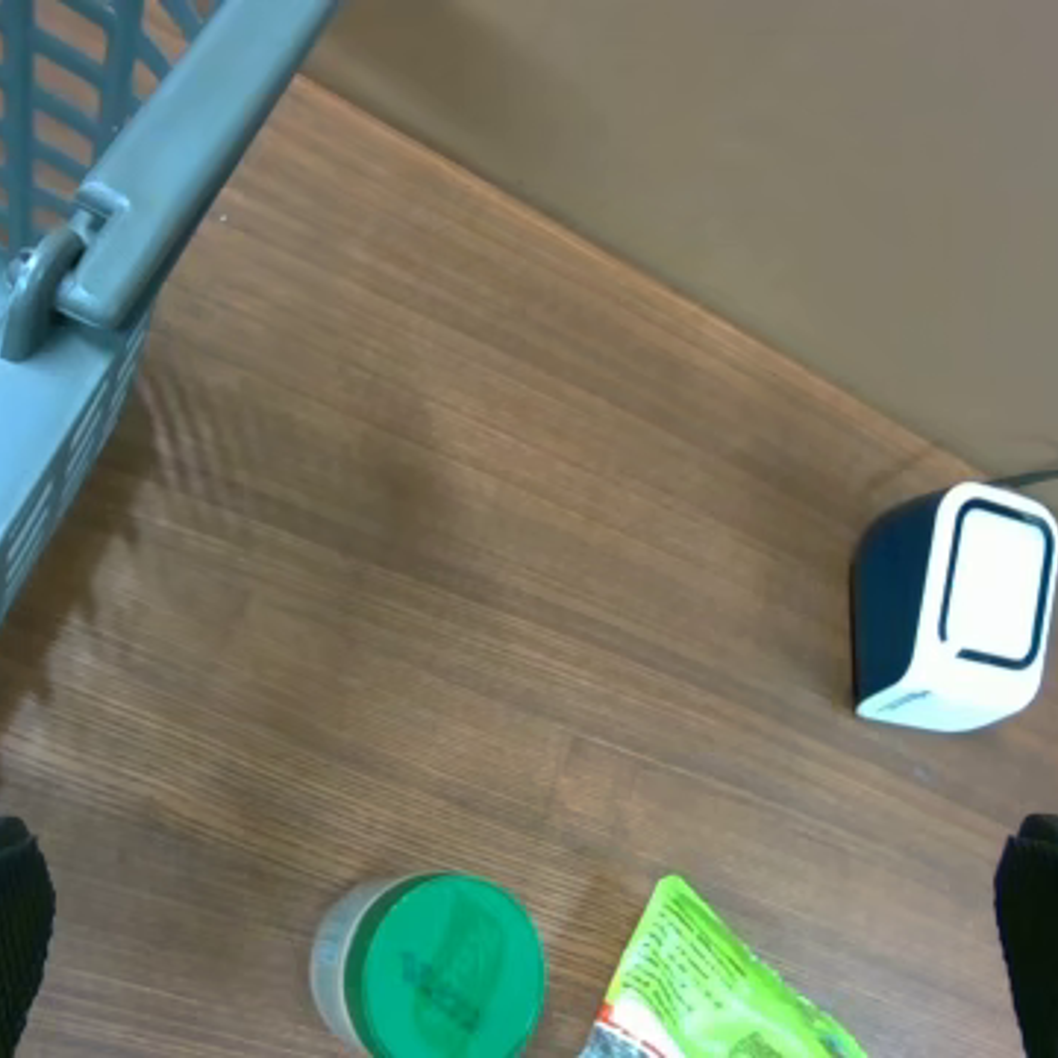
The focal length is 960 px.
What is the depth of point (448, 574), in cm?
45.9
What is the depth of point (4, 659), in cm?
37.2
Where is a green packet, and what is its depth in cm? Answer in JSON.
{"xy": [697, 1000], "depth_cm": 41.4}
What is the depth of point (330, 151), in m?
0.51
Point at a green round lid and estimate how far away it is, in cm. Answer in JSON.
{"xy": [445, 968], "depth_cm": 32.0}
